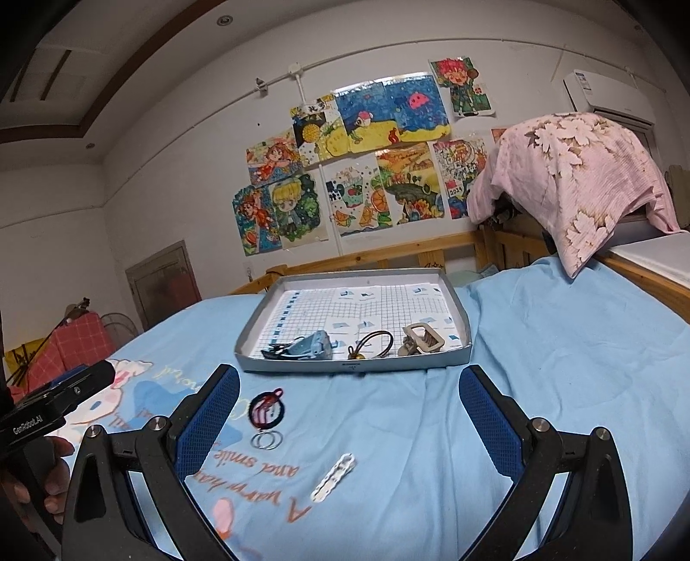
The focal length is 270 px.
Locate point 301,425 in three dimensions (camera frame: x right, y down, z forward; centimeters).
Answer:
(-5.3, 15.6, 28.0)

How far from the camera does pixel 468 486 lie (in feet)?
0.490

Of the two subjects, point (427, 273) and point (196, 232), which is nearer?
point (427, 273)

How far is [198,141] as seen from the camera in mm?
1281

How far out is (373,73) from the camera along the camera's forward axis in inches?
38.81

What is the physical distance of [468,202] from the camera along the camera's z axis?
0.996 meters

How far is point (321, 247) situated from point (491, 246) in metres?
0.811

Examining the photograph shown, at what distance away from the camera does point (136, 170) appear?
1453 mm

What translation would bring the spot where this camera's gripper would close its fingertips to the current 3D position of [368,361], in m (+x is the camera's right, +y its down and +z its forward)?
(0.027, 0.054, 0.204)

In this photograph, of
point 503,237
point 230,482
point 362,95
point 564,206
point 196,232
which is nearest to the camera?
point 230,482

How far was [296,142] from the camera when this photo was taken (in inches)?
46.28

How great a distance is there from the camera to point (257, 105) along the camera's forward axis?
3.772ft

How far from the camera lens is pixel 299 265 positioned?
4.444 feet

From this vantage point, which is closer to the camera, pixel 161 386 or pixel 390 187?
pixel 161 386

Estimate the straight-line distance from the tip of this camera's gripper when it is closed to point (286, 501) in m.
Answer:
0.155

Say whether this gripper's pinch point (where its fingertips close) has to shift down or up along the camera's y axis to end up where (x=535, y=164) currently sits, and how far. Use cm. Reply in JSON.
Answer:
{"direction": "up", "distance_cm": 32.1}

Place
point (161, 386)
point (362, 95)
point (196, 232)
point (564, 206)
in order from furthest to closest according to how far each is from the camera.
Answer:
point (196, 232) → point (362, 95) → point (564, 206) → point (161, 386)

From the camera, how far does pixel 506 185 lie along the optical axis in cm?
55.0

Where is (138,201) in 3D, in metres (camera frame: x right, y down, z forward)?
(-1.641, -0.712, 1.520)

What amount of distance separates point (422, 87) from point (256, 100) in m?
0.892

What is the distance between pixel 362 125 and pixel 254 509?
4.448 feet

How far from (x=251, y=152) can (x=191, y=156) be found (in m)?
0.484

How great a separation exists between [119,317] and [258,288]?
1.537m

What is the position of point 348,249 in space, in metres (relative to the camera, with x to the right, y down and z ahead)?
(0.009, -0.207, 1.286)

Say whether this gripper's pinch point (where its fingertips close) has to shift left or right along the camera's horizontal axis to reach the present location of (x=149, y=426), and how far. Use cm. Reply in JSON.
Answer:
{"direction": "left", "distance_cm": 6.2}

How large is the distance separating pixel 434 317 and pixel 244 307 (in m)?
0.378

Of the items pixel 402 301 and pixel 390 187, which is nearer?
pixel 402 301
